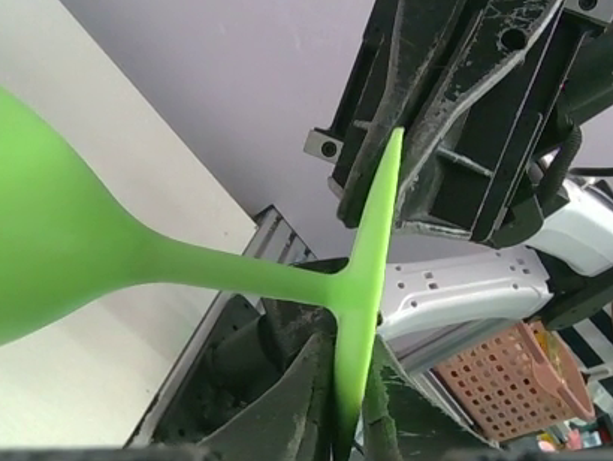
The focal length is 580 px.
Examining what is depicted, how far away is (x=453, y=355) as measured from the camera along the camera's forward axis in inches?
31.73

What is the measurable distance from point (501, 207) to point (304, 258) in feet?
1.897

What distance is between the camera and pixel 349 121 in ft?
0.742

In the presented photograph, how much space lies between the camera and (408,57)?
0.171 meters

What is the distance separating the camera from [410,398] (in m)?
0.096

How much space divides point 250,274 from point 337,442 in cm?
4.8

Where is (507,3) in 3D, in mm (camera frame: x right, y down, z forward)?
(62, -70, 180)

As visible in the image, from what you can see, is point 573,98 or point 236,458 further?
point 573,98

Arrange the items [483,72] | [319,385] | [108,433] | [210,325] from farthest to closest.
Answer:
[210,325] > [108,433] > [483,72] > [319,385]

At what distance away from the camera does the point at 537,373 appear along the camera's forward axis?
85.6 cm

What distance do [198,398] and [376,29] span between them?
34.6 centimetres

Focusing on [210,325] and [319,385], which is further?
[210,325]

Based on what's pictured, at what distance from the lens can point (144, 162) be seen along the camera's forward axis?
0.616 metres

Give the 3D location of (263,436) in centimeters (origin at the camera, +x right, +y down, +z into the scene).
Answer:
(-0.6, 3.0, 8.2)

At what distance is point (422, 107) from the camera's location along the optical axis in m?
0.165

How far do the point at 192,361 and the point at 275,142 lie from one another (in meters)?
0.340

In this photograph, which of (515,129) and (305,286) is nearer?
(305,286)

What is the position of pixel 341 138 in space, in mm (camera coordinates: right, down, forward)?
(14, -35, 225)

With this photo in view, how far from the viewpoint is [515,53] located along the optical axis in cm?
17.4

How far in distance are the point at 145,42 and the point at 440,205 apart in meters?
0.602

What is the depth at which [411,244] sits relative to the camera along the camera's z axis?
2.541 feet

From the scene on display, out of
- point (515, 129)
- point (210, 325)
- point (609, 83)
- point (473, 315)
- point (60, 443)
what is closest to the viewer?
point (515, 129)

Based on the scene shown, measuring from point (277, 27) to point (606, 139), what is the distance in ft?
1.319
